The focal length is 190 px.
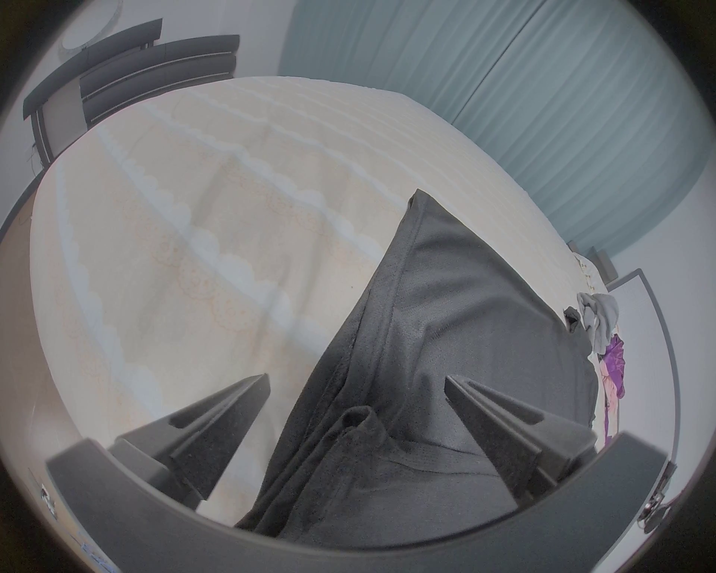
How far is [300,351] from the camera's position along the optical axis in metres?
0.094

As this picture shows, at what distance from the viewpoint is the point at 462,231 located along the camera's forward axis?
193mm

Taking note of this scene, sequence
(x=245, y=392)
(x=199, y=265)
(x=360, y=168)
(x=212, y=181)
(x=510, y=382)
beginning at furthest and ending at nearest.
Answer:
1. (x=360, y=168)
2. (x=510, y=382)
3. (x=212, y=181)
4. (x=199, y=265)
5. (x=245, y=392)

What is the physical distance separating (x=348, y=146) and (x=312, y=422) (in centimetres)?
26.7

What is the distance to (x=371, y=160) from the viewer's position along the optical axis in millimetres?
206

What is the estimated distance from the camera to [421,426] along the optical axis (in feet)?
0.306

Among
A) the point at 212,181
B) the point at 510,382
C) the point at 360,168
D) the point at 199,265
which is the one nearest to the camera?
the point at 199,265

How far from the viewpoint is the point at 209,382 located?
71mm

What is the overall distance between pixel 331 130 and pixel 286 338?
0.264 metres

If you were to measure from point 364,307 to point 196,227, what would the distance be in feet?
0.386

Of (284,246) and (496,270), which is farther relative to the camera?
(496,270)

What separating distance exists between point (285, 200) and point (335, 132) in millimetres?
164

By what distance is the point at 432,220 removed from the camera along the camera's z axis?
0.584 feet

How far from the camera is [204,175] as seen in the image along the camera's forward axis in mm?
113

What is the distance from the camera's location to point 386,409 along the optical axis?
0.092m

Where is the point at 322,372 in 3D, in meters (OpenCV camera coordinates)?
(-0.018, 0.043, 0.092)

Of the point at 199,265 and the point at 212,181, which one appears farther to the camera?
the point at 212,181

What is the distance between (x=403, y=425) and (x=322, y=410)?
0.148 ft

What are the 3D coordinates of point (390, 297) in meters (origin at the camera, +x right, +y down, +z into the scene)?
(0.021, 0.007, 0.126)

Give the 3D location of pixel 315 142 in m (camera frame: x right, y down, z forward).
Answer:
(-0.047, -0.161, 0.184)

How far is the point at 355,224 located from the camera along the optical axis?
0.147 meters

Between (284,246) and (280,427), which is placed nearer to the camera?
(280,427)

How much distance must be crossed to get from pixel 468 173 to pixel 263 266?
0.451m
